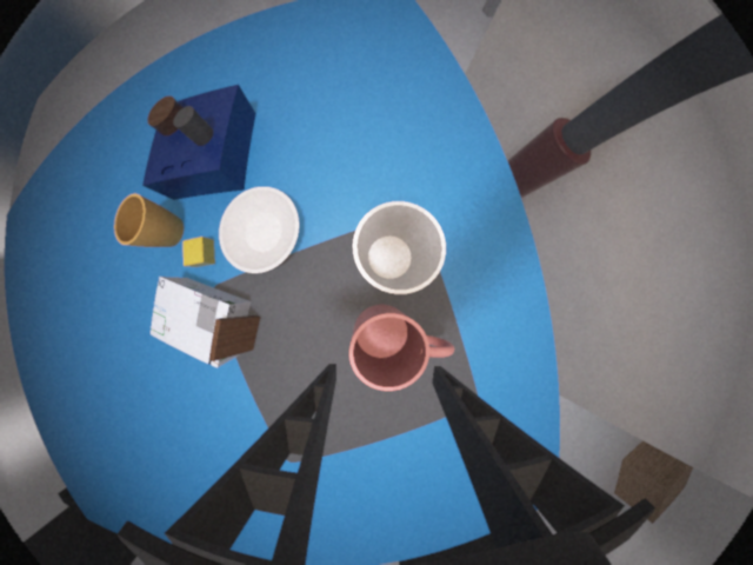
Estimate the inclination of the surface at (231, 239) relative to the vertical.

47°

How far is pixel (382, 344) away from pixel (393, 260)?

10 centimeters

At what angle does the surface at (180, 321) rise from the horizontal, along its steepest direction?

0°

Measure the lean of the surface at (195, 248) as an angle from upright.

88°

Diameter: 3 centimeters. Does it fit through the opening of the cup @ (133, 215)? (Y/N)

Y

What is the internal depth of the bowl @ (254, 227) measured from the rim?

2 centimeters

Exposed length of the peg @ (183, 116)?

5 centimeters

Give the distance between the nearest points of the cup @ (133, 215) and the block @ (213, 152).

2 centimeters

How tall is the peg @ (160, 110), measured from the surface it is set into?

3 centimeters

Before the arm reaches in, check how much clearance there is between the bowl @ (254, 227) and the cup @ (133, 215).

8 centimeters

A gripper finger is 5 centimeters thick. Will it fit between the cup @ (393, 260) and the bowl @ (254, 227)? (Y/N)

Y

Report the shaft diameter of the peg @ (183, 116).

3 centimeters

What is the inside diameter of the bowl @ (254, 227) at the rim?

10 centimeters

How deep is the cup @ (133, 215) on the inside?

9 centimeters

